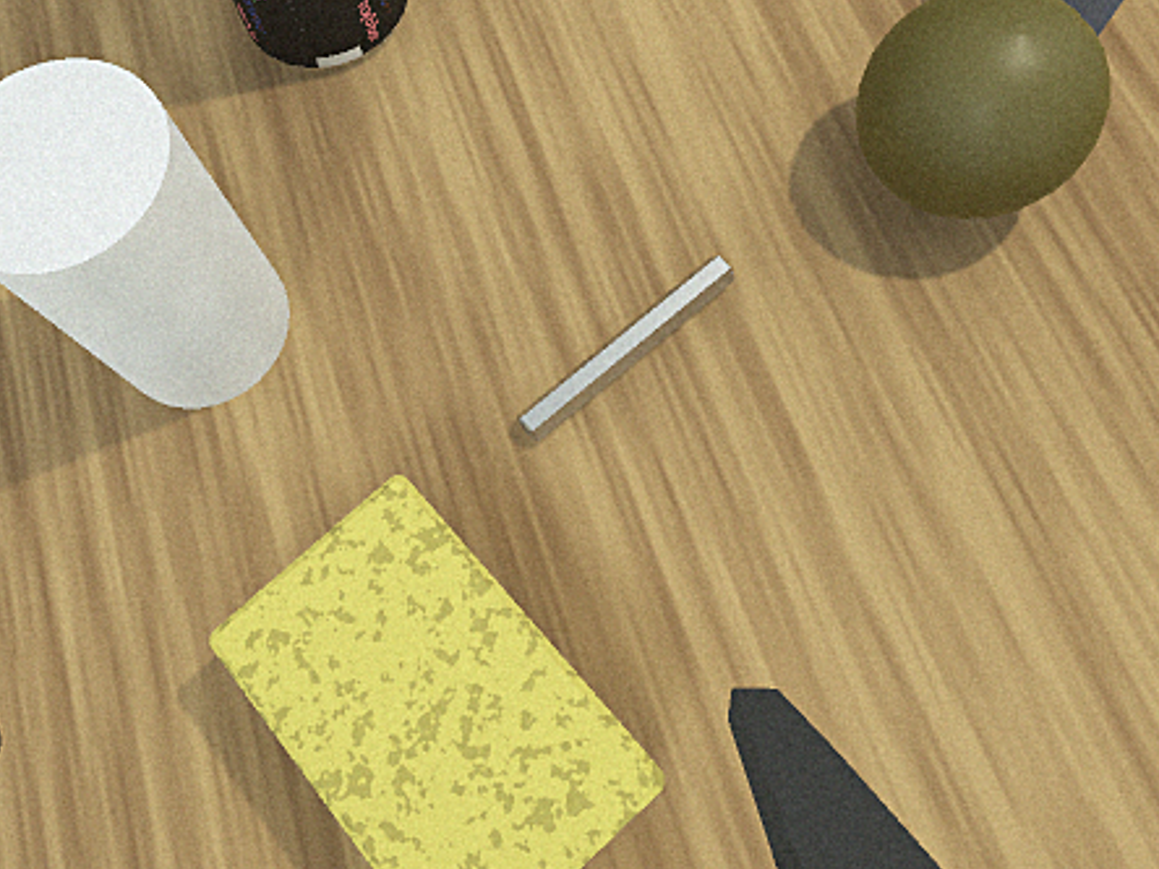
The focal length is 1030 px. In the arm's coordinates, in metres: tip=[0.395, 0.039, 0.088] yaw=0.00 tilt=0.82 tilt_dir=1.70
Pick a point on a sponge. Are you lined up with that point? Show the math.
Sponge: pixel (434, 724)
Where the gripper would land, going straight down: (466, 726)
Offset right in the picture ≈ -0.007 m
Offset up in the picture ≈ 0.000 m
Picture right, in the arm's axes = (cos(yaw), sin(yaw)) = (cos(0.00), sin(0.00)) = (1.000, 0.000)
Picture up, in the arm's axes = (-sin(yaw), cos(yaw)) = (0.000, 1.000)
Move = offset right × picture right + offset up × picture up = -0.007 × (1.000, 0.000) + 0.000 × (0.000, 1.000) = (-0.007, 0.000) m
New position = tip + move = (0.395, 0.039) + (-0.007, 0.000) = (0.388, 0.039) m
Distance to move = √((-0.007)² + 0.000²) = 0.007 m
Lined up (within 0.02 m)? 0.007 < 0.02, so yes
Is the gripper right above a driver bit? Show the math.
Driver bit: pixel (625, 348)
Where the gripper would land, going straight down: (466, 726)
Offset right in the picture ≈ 0.041 m
Offset up in the picture ≈ 0.091 m
Picture right, in the arm's axes = (cos(yaw), sin(yaw)) = (cos(0.00), sin(0.00)) = (1.000, 0.000)
Picture up, in the arm's axes = (-sin(yaw), cos(yaw)) = (0.000, 1.000)
Move = offset right × picture right + offset up × picture up = 0.041 × (1.000, 0.000) + 0.091 × (0.000, 1.000) = (0.041, 0.091) m
New position = tip + move = (0.395, 0.039) + (0.041, 0.091) = (0.436, 0.130) m
Distance to move = √(0.041² + 0.091²) = 0.100 m
Lined up (within 0.02 m)? 0.100 ≥ 0.02, so no
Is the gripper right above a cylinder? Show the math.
Cylinder: pixel (110, 230)
Where the gripper would land, going straight down: (466, 726)
Offset right in the picture ≈ -0.062 m
Offset up in the picture ≈ 0.094 m
Picture right, in the arm's axes = (cos(yaw), sin(yaw)) = (cos(0.00), sin(0.00)) = (1.000, 0.000)
Picture up, in the arm's axes = (-sin(yaw), cos(yaw)) = (0.000, 1.000)
Move = offset right × picture right + offset up × picture up = -0.062 × (1.000, 0.000) + 0.094 × (0.000, 1.000) = (-0.062, 0.094) m
New position = tip + move = (0.395, 0.039) + (-0.062, 0.094) = (0.333, 0.133) m
Distance to move = √((-0.062)² + 0.094²) = 0.113 m
Lined up (within 0.02 m)? 0.113 ≥ 0.02, so no
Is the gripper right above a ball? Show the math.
Ball: pixel (982, 100)
Where the gripper would land, going straight down: (466, 726)
Offset right in the picture ≈ 0.123 m
Offset up in the picture ≈ 0.128 m
Picture right, in the arm's axes = (cos(yaw), sin(yaw)) = (cos(0.00), sin(0.00)) = (1.000, 0.000)
Picture up, in the arm's axes = (-sin(yaw), cos(yaw)) = (0.000, 1.000)
Move = offset right × picture right + offset up × picture up = 0.123 × (1.000, 0.000) + 0.128 × (0.000, 1.000) = (0.123, 0.128) m
New position = tip + move = (0.395, 0.039) + (0.123, 0.128) = (0.518, 0.167) m
Distance to move = √(0.123² + 0.128²) = 0.178 m
Lined up (within 0.02 m)? 0.178 ≥ 0.02, so no
